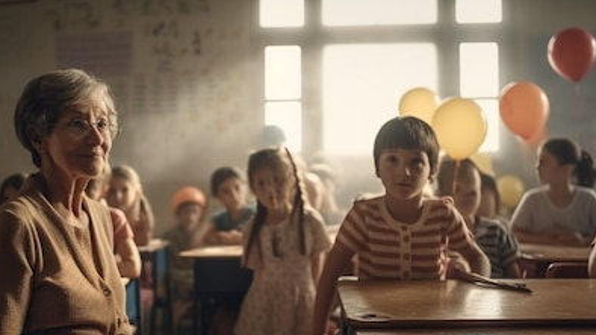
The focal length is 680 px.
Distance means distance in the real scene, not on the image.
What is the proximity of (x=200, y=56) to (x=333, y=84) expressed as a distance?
1.11 m

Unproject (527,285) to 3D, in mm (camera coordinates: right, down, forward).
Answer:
(594, 307, 1790)

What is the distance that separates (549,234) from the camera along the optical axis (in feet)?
11.9

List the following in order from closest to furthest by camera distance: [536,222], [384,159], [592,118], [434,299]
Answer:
1. [434,299]
2. [384,159]
3. [536,222]
4. [592,118]

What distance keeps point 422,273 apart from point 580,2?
14.1ft

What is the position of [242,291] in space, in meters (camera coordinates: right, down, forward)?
(-0.27, 0.61, 3.33)

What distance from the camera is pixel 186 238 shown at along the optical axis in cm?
506

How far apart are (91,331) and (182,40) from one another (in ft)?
14.5

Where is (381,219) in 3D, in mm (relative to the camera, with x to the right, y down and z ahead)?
(247, 153, 2024)

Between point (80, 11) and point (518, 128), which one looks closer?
point (518, 128)

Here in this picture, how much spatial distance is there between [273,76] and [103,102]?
4141 mm

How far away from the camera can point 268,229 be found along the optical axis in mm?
2746

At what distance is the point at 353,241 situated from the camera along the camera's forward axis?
80.0 inches

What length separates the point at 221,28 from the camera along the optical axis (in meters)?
5.55

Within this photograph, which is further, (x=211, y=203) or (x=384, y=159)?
(x=211, y=203)

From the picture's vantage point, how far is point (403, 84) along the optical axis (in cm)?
559

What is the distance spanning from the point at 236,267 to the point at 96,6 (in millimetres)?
3199

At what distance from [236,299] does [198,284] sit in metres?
0.21

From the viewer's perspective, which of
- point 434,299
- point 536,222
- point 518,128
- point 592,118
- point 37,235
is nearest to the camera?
point 37,235

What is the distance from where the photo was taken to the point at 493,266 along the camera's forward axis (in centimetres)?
294

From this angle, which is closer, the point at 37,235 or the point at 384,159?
the point at 37,235

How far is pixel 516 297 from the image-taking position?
63.5 inches

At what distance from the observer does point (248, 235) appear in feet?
9.13
